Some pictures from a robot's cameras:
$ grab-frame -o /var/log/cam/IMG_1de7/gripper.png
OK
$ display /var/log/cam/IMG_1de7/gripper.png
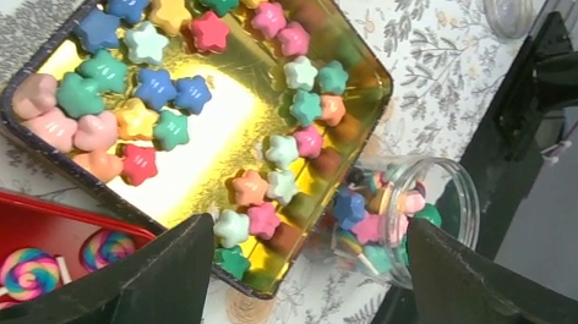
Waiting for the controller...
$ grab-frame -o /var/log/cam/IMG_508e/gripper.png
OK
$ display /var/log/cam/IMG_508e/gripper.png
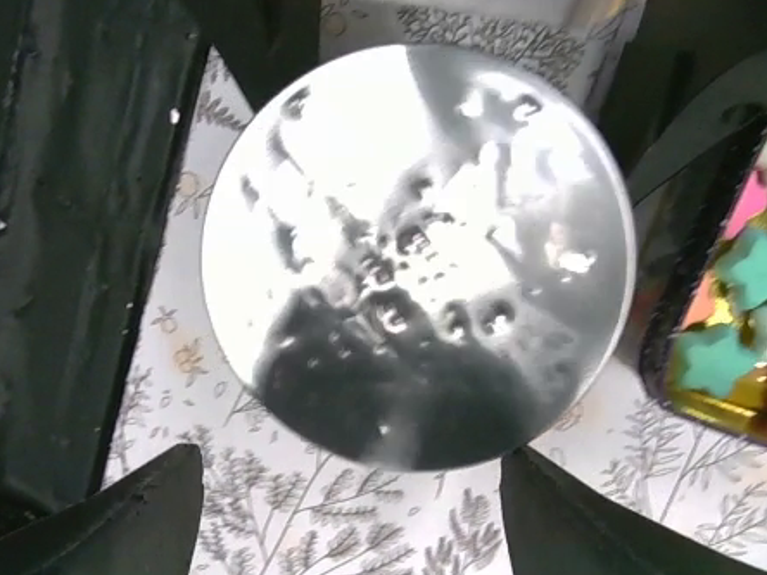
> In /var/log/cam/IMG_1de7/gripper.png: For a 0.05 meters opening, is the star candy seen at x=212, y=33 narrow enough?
Yes.
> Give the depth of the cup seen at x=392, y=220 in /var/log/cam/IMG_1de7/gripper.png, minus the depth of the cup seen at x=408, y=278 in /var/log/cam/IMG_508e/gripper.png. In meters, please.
0.161 meters.
